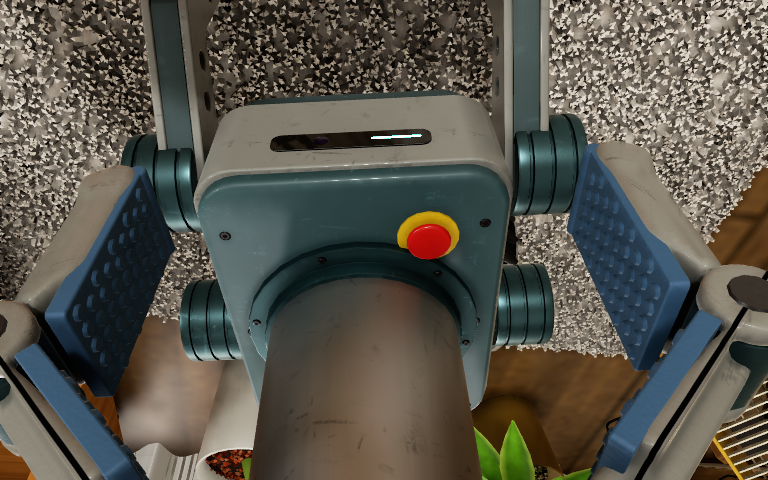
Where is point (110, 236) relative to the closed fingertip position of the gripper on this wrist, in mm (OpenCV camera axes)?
(-49, 10, -25)

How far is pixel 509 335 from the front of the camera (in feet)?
2.007

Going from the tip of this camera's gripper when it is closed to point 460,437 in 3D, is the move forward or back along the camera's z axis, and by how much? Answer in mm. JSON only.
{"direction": "forward", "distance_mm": 237}

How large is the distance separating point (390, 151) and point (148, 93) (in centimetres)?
49.9

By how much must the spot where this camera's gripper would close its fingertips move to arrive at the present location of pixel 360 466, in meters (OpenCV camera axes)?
(-0.010, 0.138, 0.191)

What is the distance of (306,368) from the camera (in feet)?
1.277

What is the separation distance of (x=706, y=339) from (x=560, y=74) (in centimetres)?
75.9

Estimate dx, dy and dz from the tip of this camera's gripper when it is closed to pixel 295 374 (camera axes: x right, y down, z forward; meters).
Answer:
(-0.056, 0.101, 0.255)

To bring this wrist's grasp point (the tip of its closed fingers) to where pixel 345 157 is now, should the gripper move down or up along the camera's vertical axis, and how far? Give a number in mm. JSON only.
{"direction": "up", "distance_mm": 49}

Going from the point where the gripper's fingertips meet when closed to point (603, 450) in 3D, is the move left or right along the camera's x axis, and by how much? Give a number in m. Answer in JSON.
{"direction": "right", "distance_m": 0.033}

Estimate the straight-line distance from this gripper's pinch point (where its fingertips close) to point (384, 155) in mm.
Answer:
288

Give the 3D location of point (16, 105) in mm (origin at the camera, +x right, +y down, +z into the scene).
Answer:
(-498, -182, 784)

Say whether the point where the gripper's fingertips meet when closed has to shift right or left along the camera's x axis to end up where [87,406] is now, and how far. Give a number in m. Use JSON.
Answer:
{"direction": "left", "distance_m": 0.038}

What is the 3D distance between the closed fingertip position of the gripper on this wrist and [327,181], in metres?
0.276

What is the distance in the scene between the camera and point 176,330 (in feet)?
3.687

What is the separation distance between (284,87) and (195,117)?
32.6cm

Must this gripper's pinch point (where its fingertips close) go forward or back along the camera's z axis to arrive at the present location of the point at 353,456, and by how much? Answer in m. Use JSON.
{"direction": "forward", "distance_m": 0.196}

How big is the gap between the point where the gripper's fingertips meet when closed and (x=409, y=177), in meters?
0.275

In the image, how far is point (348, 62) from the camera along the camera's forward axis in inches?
30.01

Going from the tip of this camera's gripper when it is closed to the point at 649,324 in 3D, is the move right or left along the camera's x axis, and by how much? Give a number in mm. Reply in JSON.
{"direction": "right", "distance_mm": 51}
